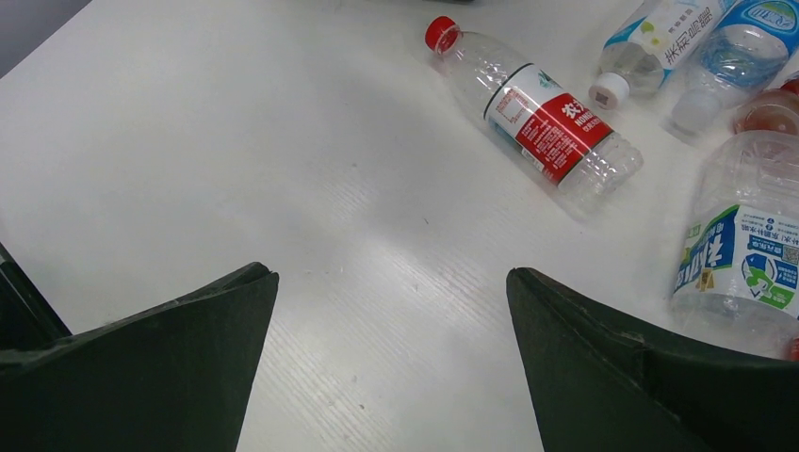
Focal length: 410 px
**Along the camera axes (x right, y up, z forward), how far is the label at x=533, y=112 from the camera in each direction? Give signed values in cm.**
(11.2, 9.1, 33.1)

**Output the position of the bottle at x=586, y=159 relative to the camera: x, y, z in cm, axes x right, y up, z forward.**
(14.8, 5.0, 31.6)

